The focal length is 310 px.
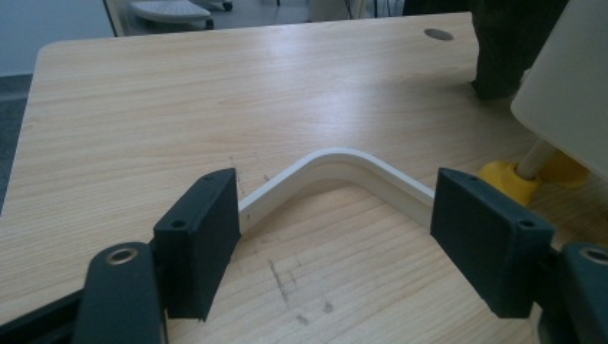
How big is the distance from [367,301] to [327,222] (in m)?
0.059

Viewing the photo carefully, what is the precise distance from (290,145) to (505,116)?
25.2 centimetres

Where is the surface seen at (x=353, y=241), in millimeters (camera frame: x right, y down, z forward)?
(33, 47, 211)

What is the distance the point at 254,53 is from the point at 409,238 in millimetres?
300

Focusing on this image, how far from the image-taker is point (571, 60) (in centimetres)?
17.1

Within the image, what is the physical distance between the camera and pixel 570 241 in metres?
0.227

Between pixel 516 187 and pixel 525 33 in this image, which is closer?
pixel 516 187

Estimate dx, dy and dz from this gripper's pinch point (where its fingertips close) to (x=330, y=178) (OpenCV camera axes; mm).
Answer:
(11, -2, 136)

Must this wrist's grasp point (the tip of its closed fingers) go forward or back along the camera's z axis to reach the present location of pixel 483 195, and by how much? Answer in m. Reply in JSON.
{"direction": "back", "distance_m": 0.031}

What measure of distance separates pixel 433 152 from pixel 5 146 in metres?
1.377

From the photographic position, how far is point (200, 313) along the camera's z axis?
0.071 meters

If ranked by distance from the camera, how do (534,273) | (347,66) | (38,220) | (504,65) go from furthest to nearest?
(347,66)
(504,65)
(38,220)
(534,273)

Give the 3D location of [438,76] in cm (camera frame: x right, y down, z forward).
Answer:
(17.3, -12.3, 40.2)

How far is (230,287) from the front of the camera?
0.591ft

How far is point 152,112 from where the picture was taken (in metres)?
0.290

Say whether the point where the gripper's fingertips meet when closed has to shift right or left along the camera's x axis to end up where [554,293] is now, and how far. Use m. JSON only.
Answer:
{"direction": "right", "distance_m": 0.042}

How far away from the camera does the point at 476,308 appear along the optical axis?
0.605ft

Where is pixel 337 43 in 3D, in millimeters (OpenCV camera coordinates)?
(47, -183, 444)

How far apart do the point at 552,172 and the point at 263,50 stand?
0.340 m

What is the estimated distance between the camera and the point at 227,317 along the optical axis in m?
0.168

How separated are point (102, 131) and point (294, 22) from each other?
6.754 feet

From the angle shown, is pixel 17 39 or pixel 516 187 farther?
pixel 17 39

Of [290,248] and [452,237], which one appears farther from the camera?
[290,248]

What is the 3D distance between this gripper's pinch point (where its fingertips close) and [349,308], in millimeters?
97

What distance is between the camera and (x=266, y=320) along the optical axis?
169 mm

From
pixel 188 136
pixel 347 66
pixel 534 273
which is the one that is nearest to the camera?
pixel 534 273

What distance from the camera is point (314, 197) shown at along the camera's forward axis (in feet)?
0.771
